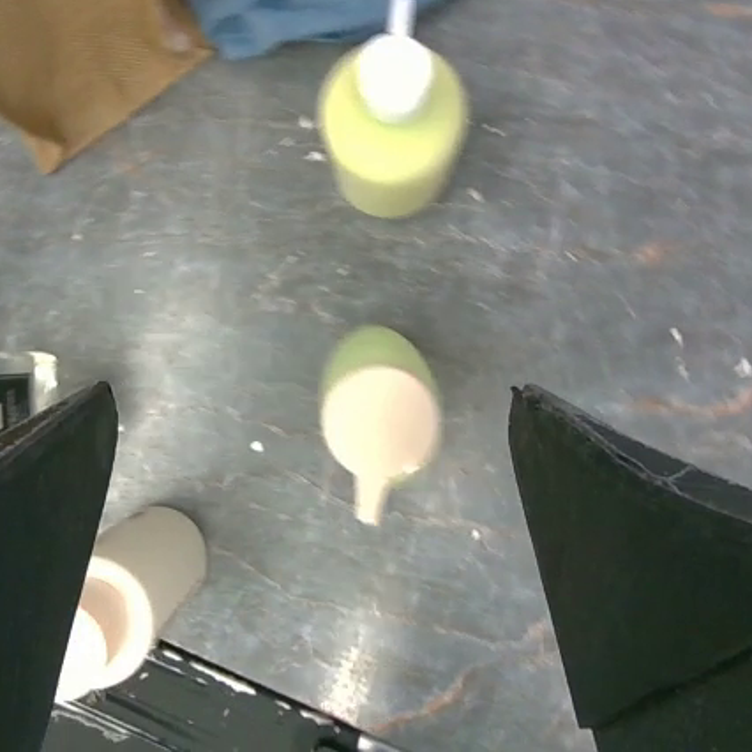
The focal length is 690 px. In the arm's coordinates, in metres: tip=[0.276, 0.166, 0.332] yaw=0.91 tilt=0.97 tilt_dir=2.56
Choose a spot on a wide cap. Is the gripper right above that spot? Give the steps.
Wide cap: at (378, 408)
Going straight down, the gripper lands at: (345, 396)
Offset right in the image ≈ 0.014 m
Offset up in the image ≈ -0.005 m
Image right, in the arm's axes = (cos(yaw), sin(yaw)) = (cos(0.91), sin(0.91)) = (0.614, 0.790)
Image up, in the arm's axes = (-sin(yaw), cos(yaw)) = (-0.790, 0.614)
Move = offset right × image right + offset up × image up = 0.014 × (0.614, 0.790) + (-0.005) × (-0.790, 0.614) = (0.013, 0.008) m
Goal = tip + move = (0.276, 0.166) + (0.013, 0.008) = (0.289, 0.174) m
Length of the move = √(0.013² + 0.008²) = 0.015 m
Lined up (within 0.02 m)? 0.015 < 0.02, so yes
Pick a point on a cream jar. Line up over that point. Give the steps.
Cream jar: at (126, 594)
Going straight down, the gripper lands at: (345, 396)
Offset right in the image ≈ -0.115 m
Offset up in the image ≈ -0.102 m
Image right, in the arm's axes = (cos(yaw), sin(yaw)) = (cos(0.91), sin(0.91)) = (0.614, 0.790)
Image up, in the arm's axes = (-sin(yaw), cos(yaw)) = (-0.790, 0.614)
Move = offset right × image right + offset up × image up = -0.115 × (0.614, 0.790) + (-0.102) × (-0.790, 0.614) = (0.010, -0.153) m
Goal = tip + move = (0.276, 0.166) + (0.010, -0.153) = (0.286, 0.013) m
Length of the move = √(0.010² + (-0.153)²) = 0.153 m
Lined up before moving (within 0.02 m)? 0.153 ≥ 0.02, so no
